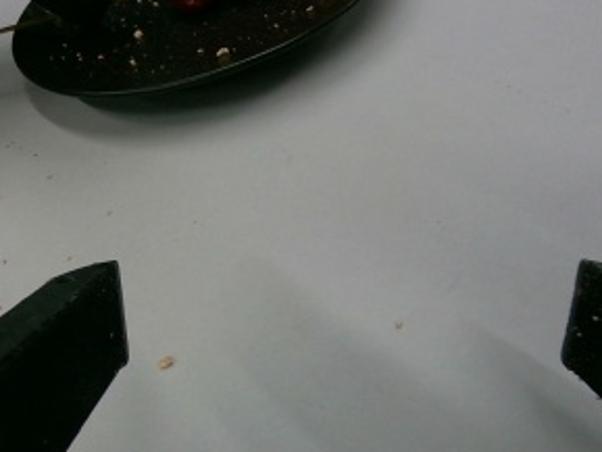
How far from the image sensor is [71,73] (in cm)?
21.1

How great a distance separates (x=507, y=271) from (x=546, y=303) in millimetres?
13

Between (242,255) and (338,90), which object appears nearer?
(242,255)

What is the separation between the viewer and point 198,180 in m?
0.18

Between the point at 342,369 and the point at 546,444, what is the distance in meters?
0.05

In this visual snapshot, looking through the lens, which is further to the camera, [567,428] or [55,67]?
[55,67]

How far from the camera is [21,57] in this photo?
226 millimetres

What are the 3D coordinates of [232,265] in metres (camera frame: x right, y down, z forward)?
(-0.023, 0.013, 0.150)

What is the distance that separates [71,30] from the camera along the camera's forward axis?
0.24 metres

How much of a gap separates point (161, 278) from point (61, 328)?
8.6 centimetres

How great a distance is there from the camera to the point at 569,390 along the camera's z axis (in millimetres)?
108

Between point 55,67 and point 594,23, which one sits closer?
point 594,23

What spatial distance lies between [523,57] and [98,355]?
0.19 meters

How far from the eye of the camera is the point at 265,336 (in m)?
0.13

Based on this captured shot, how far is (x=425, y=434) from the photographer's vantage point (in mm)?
108

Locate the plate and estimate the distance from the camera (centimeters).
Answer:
(205, 55), 20.1 centimeters

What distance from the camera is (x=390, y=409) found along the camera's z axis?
11.3cm

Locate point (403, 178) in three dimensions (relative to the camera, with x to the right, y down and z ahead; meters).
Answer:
(0.035, -0.017, 0.158)
